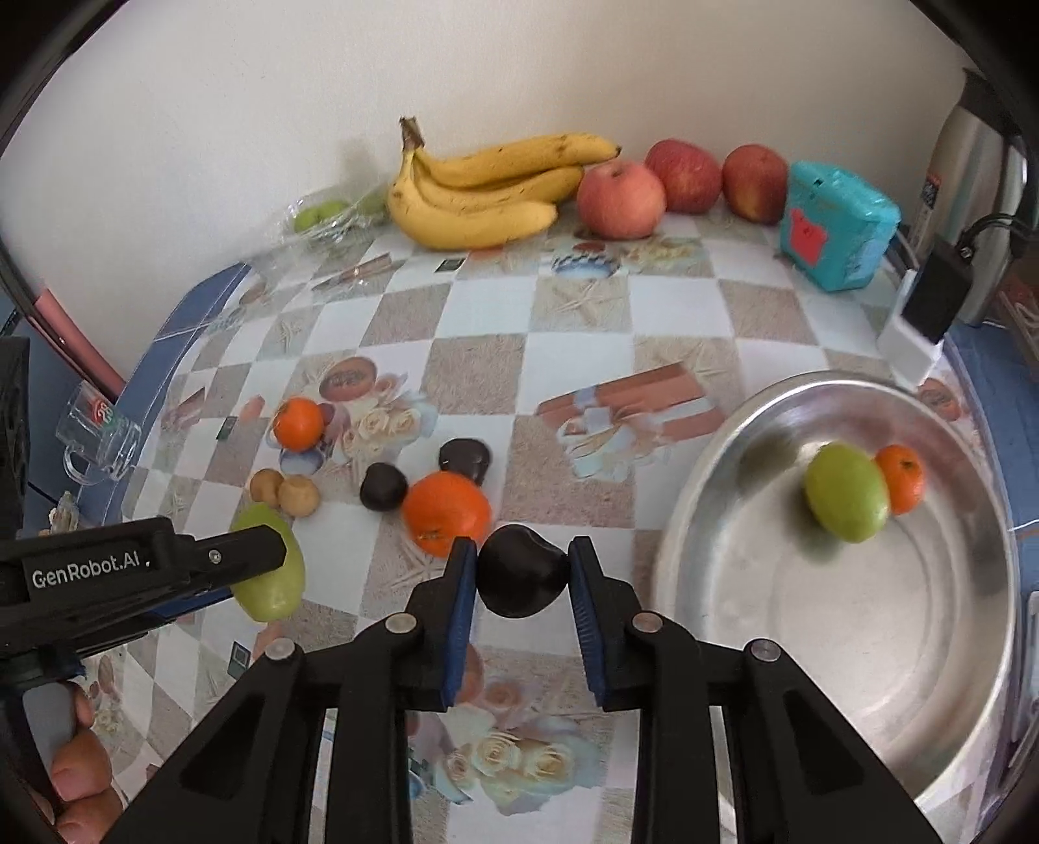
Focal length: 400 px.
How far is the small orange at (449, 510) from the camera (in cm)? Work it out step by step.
Physical size ~ 3.7 cm
Endpoints: (408, 530), (484, 495)
Size in the image = sqrt((484 - 408)**2 + (530 - 495)**2) = 84 px
Distance from the camera = focal length * physical size / size in the image = 400 * 3.7 / 84 = 17.6 cm
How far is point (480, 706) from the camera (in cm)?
15.0
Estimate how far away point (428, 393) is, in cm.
24.3
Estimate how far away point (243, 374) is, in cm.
31.0
